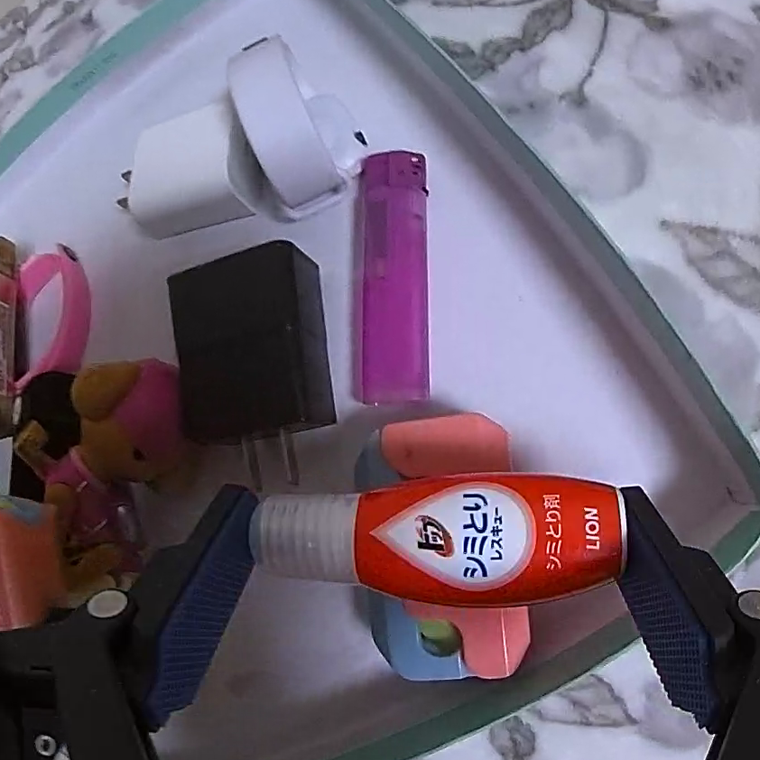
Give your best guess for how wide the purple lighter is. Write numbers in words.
two centimetres
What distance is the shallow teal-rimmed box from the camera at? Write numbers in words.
twelve centimetres
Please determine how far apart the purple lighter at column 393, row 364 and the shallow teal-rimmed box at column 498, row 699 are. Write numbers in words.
ten centimetres
